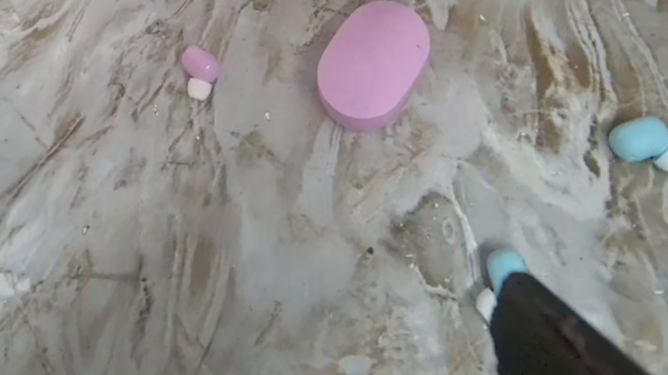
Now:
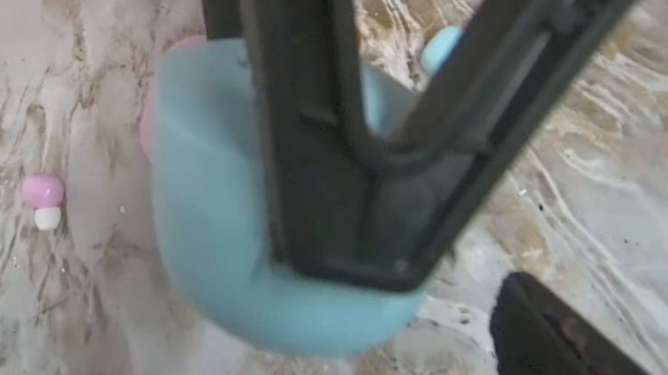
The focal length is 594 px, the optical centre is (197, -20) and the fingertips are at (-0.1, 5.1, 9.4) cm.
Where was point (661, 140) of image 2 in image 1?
out of view
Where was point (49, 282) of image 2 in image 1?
[183, 142]
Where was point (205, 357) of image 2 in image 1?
[308, 273]
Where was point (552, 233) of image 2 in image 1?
out of view
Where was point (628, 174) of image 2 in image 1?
out of view
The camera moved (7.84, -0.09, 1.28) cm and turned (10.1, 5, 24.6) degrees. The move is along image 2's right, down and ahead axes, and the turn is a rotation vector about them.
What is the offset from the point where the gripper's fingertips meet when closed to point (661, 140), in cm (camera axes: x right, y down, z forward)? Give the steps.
Match in image 1: out of view, so can't triangulate
Depth ≈ 20.4 cm
Right of the camera ≈ 16.0 cm
Down from the camera ≈ 5.1 cm
Offset = (right, down, depth) - fingertips = (16.0, 5.1, 20.4) - (-0.1, 5.1, 9.4) = (16.1, 0.0, 11.0) cm
Is that point where the fingertips would close? no
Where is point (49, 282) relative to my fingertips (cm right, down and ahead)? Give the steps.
Match in image 1: (183, 142)
Lens distortion: small
With the camera's turn undone = (183, 142) rotated by (-10.1, -5, -24.6) degrees = (227, 260)
Disparity in x = 227 - 49 = 178 px
Pixels from centre = 227 - 197 = 30 px
Depth = (focal length × move right - pixels from centre × move ahead) / disparity = (594 × 7.84 - 30 × 1.28) / 178 = (4656.96 - 38.4) / 178 = 4618.56 / 178 = 25.9 cm
Right of the camera ≈ -6.4 cm
Down from the camera ≈ 12.3 cm
Offset = (right, down, depth) - fingertips = (-6.4, 12.3, 25.9) - (-0.1, 5.1, 9.4) = (-6.3, 7.2, 16.5) cm
Is that point where the fingertips would close? no
